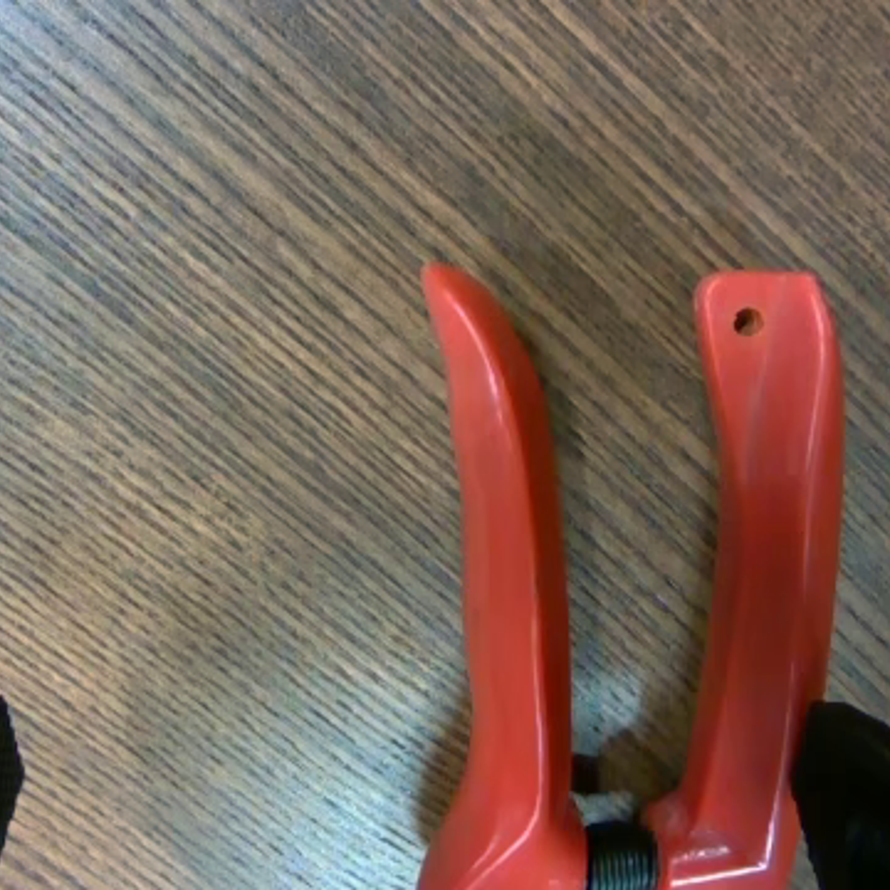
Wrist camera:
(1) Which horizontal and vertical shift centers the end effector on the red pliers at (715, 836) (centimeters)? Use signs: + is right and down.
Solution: [4.2, 2.0]
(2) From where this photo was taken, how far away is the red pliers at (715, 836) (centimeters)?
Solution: 10.5
